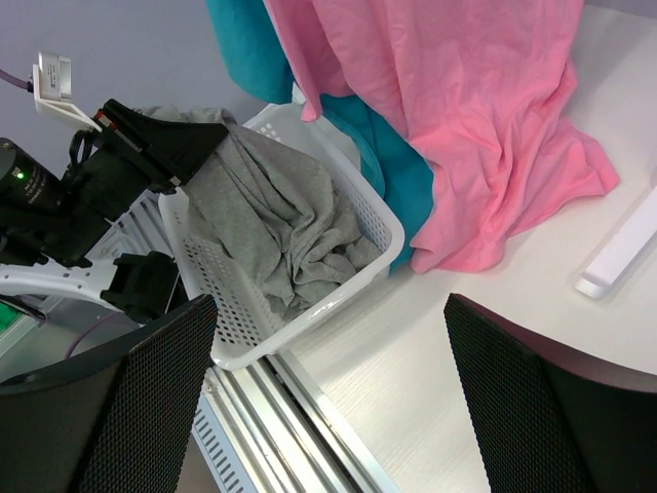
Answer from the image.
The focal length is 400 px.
**Could you estimate how far the white basket at 252,333 is from the fingertips of the gripper? Tell me briefly.**
The fingertips are 415mm from the white basket at 252,333.

